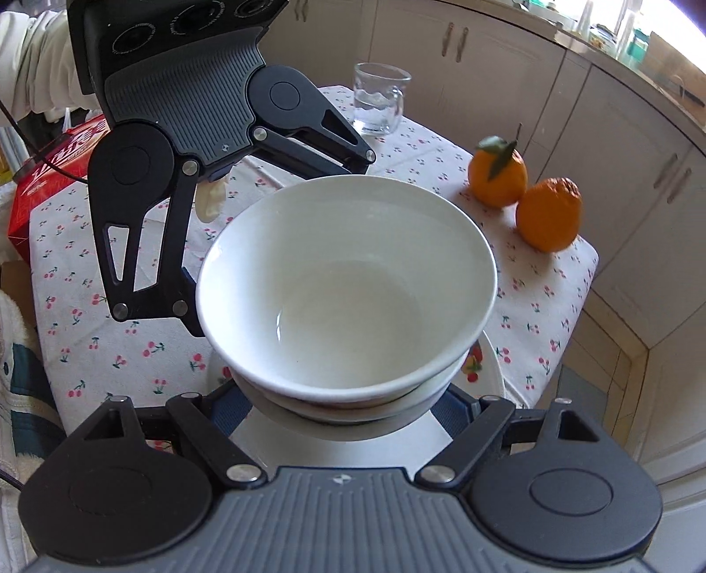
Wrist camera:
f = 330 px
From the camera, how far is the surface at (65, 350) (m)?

Maybe 0.207 m.

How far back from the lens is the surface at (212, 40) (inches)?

It's roughly 4.4 in from the lens.

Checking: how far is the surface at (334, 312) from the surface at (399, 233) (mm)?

Straight line: 47 mm.

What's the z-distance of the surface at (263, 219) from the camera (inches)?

It's 5.2 in away.

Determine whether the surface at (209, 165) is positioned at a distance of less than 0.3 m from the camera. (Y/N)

Y.

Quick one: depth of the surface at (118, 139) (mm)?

The camera is 107 mm from the surface at (118, 139).

